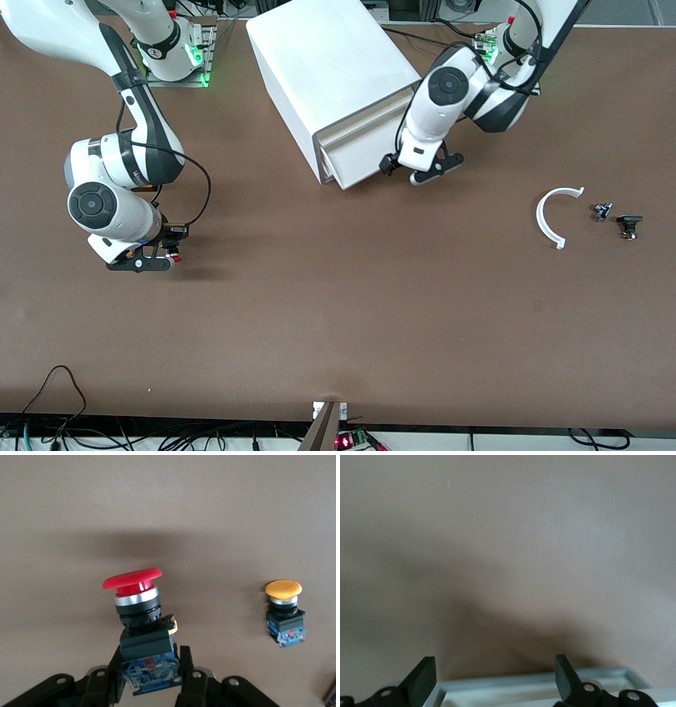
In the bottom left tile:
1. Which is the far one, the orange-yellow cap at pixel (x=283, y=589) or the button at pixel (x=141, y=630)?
The orange-yellow cap, I'd say.
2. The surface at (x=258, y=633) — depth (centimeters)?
28.7 centimeters or so.
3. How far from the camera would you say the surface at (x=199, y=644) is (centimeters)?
28.5 centimeters.
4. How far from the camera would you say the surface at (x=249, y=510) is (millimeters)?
Depth: 237 millimeters.
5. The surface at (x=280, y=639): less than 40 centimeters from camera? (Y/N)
Y.
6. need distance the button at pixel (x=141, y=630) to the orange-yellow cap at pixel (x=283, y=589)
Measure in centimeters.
I'd say 19.3 centimeters.
